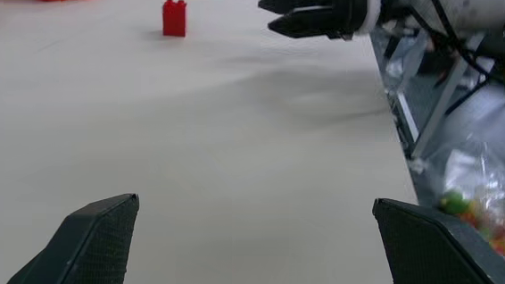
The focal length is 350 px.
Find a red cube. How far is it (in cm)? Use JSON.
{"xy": [173, 10], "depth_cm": 46.5}
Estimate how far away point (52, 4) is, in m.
0.58
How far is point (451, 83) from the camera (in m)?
1.11
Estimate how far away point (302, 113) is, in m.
0.33
